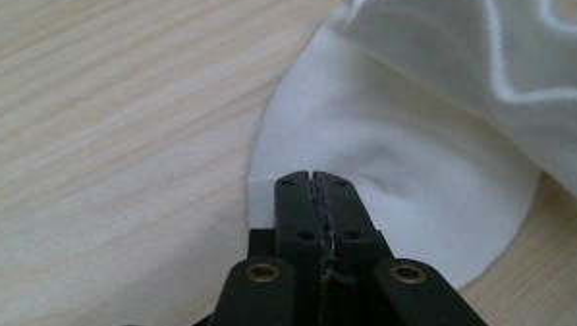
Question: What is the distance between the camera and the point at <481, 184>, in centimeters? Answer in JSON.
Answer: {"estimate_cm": 11.1}

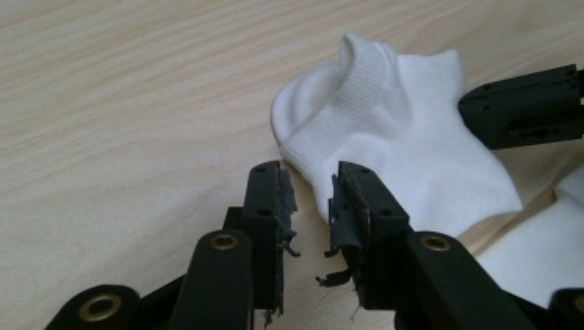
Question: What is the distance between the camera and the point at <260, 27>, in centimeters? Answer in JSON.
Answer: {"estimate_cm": 17.4}

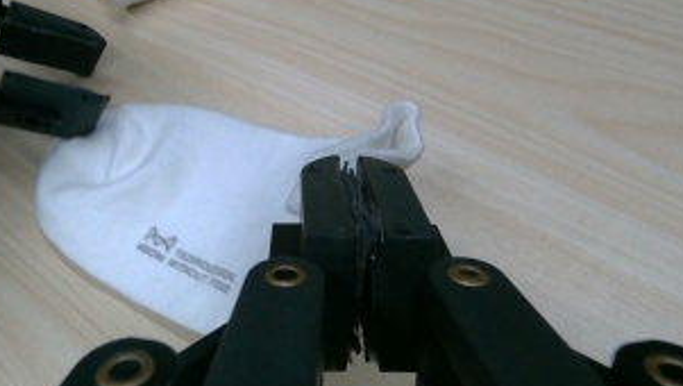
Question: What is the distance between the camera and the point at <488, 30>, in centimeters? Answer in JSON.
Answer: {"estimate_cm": 22.0}

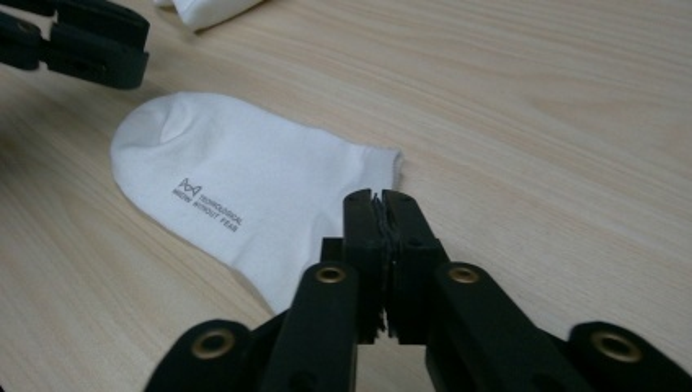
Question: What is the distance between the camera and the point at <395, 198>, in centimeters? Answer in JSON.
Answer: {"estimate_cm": 9.5}

